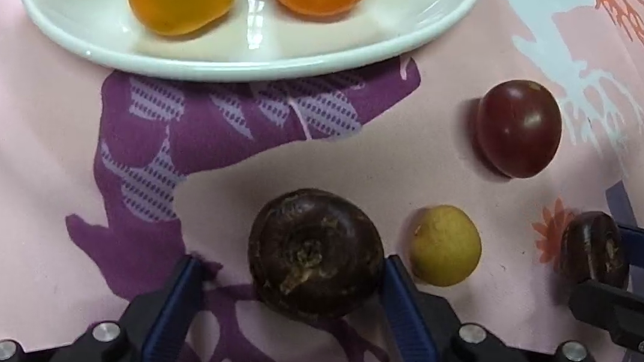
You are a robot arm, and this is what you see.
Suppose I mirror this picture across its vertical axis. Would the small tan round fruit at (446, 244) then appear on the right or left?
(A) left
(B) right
A
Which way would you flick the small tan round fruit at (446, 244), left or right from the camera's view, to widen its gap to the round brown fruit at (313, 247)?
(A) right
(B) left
A
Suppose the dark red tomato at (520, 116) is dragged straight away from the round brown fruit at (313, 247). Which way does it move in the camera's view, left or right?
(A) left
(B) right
B
